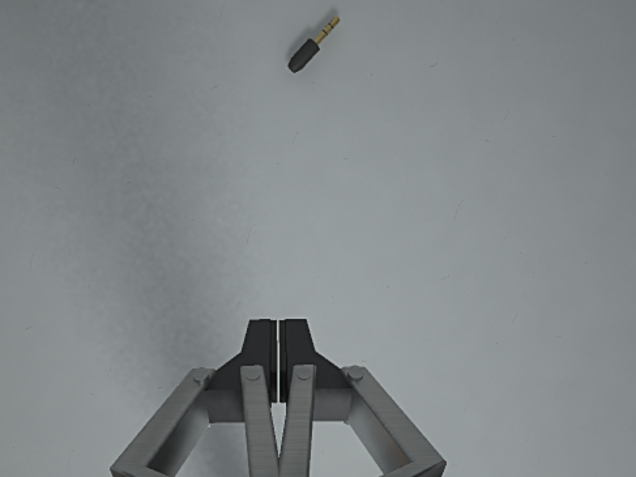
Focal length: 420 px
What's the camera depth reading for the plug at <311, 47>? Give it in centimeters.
35.7 cm

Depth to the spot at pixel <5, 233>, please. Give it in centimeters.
35.7 cm

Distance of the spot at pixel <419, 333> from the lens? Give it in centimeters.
42.7 cm

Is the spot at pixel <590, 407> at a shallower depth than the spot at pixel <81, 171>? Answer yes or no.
no

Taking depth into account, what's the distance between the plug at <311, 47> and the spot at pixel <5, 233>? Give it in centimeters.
31.5 cm

